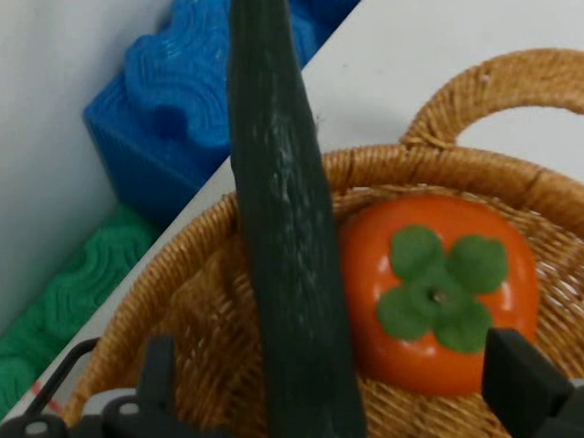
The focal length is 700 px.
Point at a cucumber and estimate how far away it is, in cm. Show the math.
Position in the image: (288, 227)
Edge pixels: (242, 234), (333, 222)
Apparent size = sqrt((333 - 242)**2 + (234 - 222)**2) = 92 px
Actual size ~ 3.5 cm
Depth = focal length * actual size / apparent size = 700 * 3.5 / 92 = 26.6 cm
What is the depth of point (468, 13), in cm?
42.9
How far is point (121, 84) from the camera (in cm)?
53.2
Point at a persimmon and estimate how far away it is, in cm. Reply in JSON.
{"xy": [439, 296], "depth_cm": 27.5}
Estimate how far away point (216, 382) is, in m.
0.33
